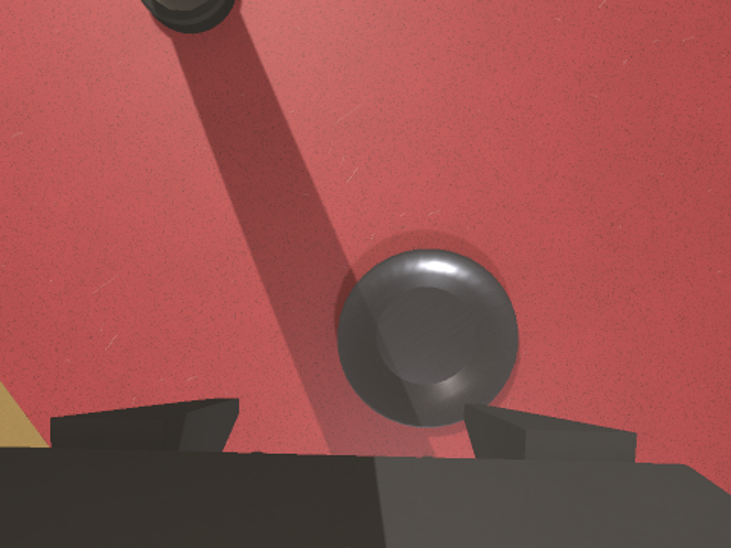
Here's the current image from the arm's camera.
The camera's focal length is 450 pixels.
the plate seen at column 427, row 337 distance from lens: 44cm
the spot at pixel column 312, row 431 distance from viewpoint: 45cm
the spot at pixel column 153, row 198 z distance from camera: 44cm
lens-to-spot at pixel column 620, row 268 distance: 43cm
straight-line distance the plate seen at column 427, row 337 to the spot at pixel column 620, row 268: 20cm
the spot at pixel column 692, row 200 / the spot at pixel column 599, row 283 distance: 12cm
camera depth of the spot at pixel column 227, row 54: 43cm
